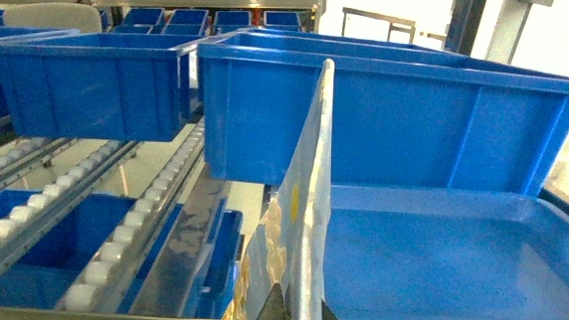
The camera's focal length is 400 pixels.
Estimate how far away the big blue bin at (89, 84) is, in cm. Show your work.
True size ≈ 33.0 cm
Edges: (2, 81), (189, 89)
Size in the image = sqrt((189 - 2)^2 + (89 - 81)^2) = 187 px
Depth = focal length * true size / size in the image = 400 * 33.0 / 187 = 70.6 cm
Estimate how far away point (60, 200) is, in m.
0.546
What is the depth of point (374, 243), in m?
0.435
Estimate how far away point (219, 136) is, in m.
0.487
